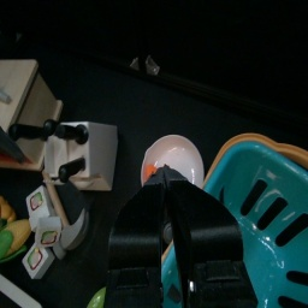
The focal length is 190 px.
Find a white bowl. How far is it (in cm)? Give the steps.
Position in the image: (171, 158)
Edge pixels: (143, 160), (202, 161)
Size in pixels = sqrt((202 - 143)^2 + (161 - 160)^2) = 59 px
Real size: about 11.2 cm
Depth = focal length * real size / size in pixels = 190 * 11.2 / 59 = 36.1 cm
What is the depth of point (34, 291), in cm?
34.0
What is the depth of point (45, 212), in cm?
35.5
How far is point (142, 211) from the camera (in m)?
0.087
